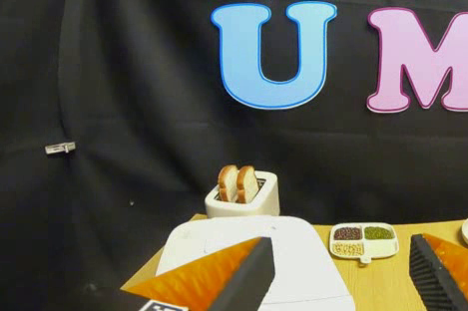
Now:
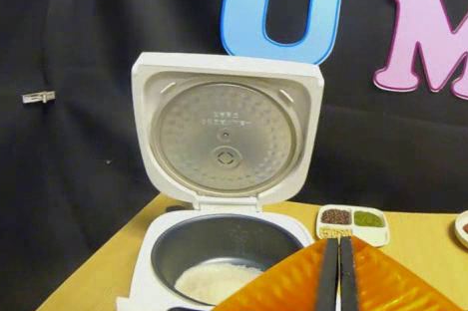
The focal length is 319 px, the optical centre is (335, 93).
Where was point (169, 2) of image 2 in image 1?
[170, 53]
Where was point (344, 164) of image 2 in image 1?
[350, 185]
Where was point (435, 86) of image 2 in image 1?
[425, 103]
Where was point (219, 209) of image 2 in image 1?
[238, 237]
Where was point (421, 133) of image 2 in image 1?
[420, 148]
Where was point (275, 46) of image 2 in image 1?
[273, 84]
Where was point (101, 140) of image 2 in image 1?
[123, 183]
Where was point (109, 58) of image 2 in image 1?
[122, 108]
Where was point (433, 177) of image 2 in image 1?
[439, 188]
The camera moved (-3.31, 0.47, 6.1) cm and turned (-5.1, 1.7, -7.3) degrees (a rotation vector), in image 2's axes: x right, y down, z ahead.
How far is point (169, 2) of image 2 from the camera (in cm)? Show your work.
Same point in image 1: (170, 53)
Lens distortion: too large to triangulate
Estimated depth ≈ 70.7 cm
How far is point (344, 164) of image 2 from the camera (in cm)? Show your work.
Same point in image 1: (350, 185)
Lens distortion: too large to triangulate
Estimated depth ≈ 80.0 cm
